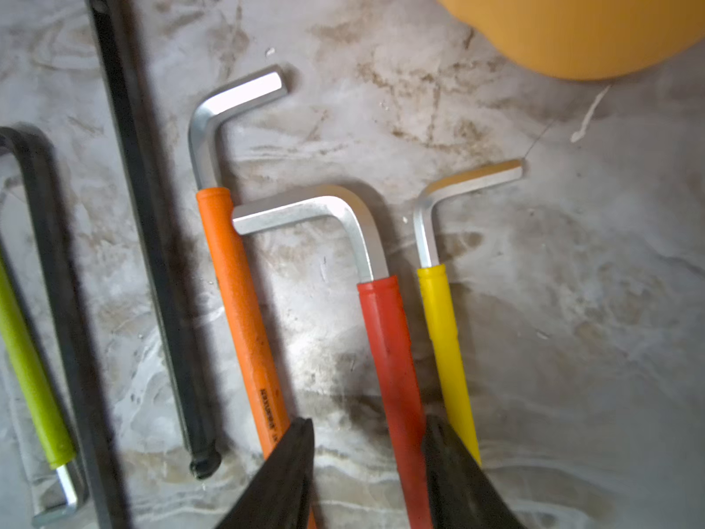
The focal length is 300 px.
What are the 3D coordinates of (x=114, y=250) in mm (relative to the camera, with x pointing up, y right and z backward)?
(6, -100, -132)

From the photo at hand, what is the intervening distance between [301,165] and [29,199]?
11.7cm

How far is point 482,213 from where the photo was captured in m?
0.10

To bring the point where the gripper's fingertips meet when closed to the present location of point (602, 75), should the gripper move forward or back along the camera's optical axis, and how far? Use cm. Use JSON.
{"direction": "back", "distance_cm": 1.7}

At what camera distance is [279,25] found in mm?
109

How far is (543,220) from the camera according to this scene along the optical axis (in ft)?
0.31

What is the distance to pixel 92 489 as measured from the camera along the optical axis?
13.6 cm

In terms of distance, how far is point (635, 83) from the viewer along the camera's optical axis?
85 millimetres

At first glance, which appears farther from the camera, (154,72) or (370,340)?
(154,72)

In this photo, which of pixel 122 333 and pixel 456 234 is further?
pixel 122 333

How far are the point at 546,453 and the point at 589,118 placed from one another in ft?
0.34

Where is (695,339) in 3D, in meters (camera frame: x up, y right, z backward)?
(-0.022, 0.106, -0.086)

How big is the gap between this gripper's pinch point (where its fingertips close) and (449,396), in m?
0.03

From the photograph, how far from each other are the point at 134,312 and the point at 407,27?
148 mm

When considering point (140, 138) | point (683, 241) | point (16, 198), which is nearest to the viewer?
point (683, 241)

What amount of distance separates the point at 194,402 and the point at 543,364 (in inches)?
5.04

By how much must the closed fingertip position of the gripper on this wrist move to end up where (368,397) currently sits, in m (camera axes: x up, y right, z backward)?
(0.004, 0.000, -0.015)

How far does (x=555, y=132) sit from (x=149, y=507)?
0.695ft

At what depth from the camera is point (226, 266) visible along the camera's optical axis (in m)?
0.11

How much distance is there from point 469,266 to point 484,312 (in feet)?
0.05

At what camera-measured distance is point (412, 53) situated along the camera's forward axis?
0.325 ft

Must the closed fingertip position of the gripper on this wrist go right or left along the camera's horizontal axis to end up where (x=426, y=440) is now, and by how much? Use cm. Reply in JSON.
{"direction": "right", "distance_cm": 1.7}

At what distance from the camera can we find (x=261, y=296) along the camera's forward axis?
0.387 ft

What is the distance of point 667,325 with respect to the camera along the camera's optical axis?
87 mm

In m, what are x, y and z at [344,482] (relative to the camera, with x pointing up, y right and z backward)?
(-0.078, -0.003, -0.115)

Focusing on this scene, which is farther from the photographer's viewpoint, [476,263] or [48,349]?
[48,349]

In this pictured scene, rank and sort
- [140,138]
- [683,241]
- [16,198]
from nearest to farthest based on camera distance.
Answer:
[683,241] → [140,138] → [16,198]
